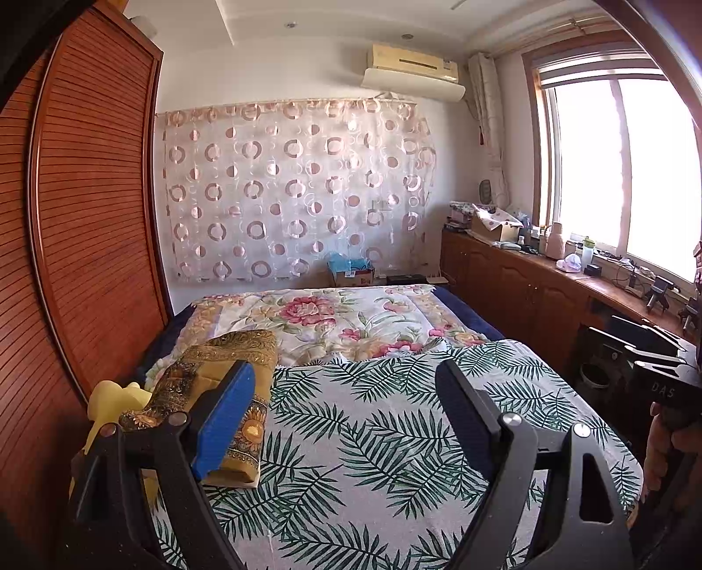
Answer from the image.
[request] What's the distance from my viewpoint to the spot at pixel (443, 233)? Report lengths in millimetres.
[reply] About 2219 millimetres
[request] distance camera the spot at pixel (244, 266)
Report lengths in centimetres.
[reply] About 204.5 centimetres
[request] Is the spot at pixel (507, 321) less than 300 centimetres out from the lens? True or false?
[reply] True
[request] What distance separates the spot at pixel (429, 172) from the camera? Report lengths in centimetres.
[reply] About 202.5 centimetres
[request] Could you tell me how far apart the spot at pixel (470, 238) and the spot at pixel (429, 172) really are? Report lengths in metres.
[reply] About 0.662 metres
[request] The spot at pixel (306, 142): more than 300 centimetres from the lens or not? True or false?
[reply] False
